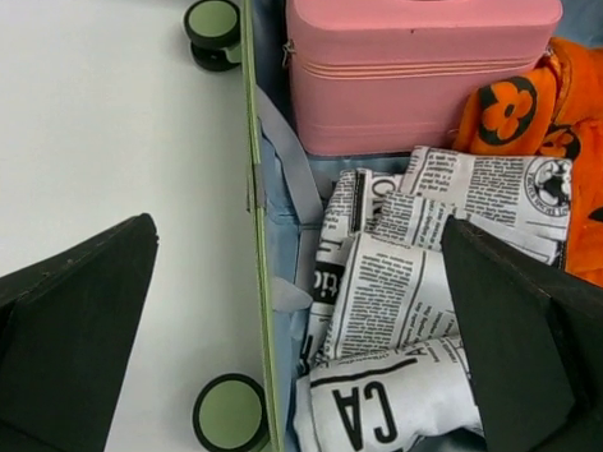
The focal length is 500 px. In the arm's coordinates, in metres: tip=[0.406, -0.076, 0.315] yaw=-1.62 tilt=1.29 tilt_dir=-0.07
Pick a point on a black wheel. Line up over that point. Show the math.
Black wheel: at (229, 419)
Going straight down, the gripper lands at: (283, 320)
Error right in the picture ≈ -0.036 m
Error up in the picture ≈ -0.065 m
Picture right, in the arm's axes = (cos(yaw), sin(yaw)) = (cos(-1.62), sin(-1.62)) = (-0.049, -0.999)
Picture up, in the arm's axes = (-sin(yaw), cos(yaw)) = (0.999, -0.049)
Move = error right * picture right + error up * picture up = -0.036 * (-0.049, -0.999) + (-0.065) * (0.999, -0.049) = (-0.063, 0.039) m
Goal = tip + move = (0.406, -0.076) + (-0.063, 0.039) = (0.343, -0.037) m
Distance to move = sqrt((-0.063)^2 + 0.039^2) = 0.074 m
Lined up to begin with (within 0.02 m)? 0.074 >= 0.02, so no
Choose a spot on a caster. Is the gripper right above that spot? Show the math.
Caster: at (211, 18)
Going straight down, the gripper lands at: (283, 320)
Error right in the picture ≈ -0.074 m
Error up in the picture ≈ 0.274 m
Picture right, in the arm's axes = (cos(yaw), sin(yaw)) = (cos(-1.62), sin(-1.62)) = (-0.049, -0.999)
Picture up, in the arm's axes = (-sin(yaw), cos(yaw)) = (0.999, -0.049)
Move = error right * picture right + error up * picture up = -0.074 * (-0.049, -0.999) + 0.274 * (0.999, -0.049) = (0.277, 0.060) m
Goal = tip + move = (0.406, -0.076) + (0.277, 0.060) = (0.683, -0.016) m
Distance to move = sqrt(0.277^2 + 0.060^2) = 0.283 m
Lined up (within 0.02 m)? 0.283 >= 0.02, so no
